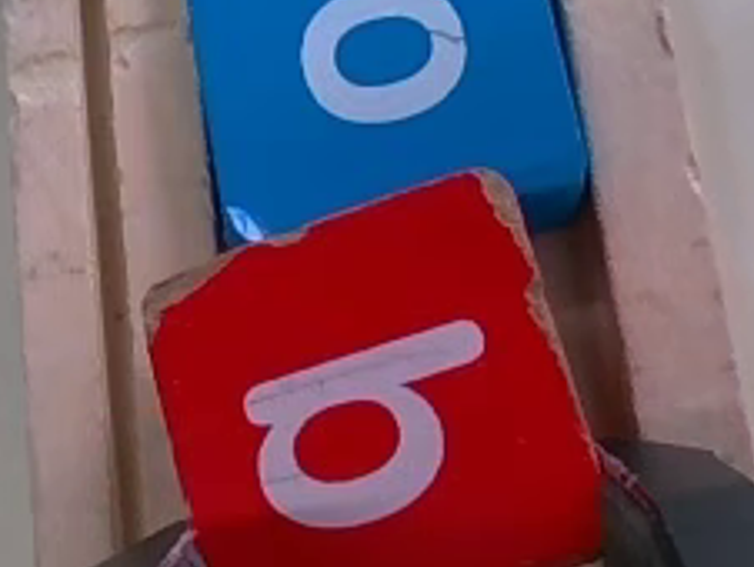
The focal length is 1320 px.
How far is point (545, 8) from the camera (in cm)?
11.0
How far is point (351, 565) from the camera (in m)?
0.091
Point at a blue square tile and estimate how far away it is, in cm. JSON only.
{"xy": [378, 41], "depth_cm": 11.0}
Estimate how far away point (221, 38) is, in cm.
11.3
